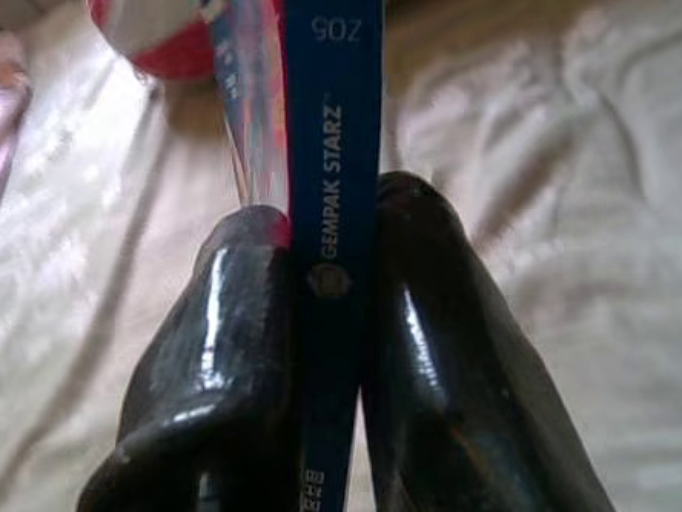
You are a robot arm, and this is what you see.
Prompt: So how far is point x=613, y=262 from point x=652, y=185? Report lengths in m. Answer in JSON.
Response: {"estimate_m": 0.060}

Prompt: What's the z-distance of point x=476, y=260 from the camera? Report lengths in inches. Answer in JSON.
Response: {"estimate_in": 2.9}

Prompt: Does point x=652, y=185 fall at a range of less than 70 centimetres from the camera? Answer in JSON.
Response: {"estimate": true}

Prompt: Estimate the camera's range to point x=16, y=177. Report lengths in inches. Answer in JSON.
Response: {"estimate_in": 33.1}

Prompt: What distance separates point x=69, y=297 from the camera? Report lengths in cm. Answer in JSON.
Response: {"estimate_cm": 58.3}

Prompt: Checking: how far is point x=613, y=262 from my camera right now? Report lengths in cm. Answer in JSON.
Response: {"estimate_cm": 34.2}

